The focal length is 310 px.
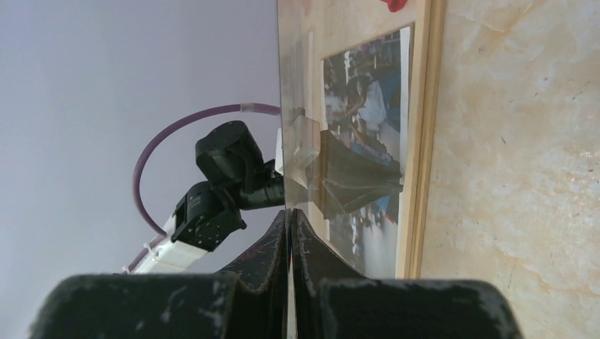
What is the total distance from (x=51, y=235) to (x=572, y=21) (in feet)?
3.281

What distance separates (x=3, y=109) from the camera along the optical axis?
2.198ft

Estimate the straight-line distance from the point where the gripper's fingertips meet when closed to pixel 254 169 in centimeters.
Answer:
22.7

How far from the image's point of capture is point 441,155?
0.332 metres

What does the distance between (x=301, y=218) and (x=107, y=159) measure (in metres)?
0.785

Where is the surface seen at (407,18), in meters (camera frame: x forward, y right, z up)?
(0.358, 0.127, 0.181)

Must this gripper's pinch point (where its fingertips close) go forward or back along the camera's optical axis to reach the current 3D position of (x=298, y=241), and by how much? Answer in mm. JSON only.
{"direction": "back", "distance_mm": 49}

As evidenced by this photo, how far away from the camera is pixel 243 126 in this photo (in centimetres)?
35.9

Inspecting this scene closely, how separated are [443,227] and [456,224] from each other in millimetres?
20

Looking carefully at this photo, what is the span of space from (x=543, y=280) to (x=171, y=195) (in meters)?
0.781

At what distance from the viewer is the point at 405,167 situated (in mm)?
390

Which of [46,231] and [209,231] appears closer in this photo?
[209,231]

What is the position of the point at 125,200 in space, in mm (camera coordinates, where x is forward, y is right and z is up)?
(779, -448, -75)

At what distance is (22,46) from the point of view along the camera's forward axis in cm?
65.5

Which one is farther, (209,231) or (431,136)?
(209,231)

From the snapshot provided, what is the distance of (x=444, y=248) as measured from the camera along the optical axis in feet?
1.130

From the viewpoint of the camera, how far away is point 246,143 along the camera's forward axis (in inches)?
13.88

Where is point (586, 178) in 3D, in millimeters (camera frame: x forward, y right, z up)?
(204, 193, -5)

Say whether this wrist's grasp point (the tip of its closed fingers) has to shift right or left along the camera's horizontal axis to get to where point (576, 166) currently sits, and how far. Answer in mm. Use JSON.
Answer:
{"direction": "right", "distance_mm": 194}

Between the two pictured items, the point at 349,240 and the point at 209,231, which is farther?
the point at 349,240

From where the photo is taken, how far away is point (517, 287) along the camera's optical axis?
0.261m

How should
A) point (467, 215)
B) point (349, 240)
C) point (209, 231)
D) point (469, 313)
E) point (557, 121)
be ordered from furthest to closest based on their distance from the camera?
point (349, 240)
point (209, 231)
point (467, 215)
point (557, 121)
point (469, 313)

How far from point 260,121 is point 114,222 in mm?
460

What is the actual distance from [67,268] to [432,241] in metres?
0.873

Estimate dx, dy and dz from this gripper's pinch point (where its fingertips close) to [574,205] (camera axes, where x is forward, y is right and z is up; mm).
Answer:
(64, 197, -3)

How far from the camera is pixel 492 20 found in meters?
0.256

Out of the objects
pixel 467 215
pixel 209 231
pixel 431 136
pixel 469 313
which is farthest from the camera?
pixel 209 231
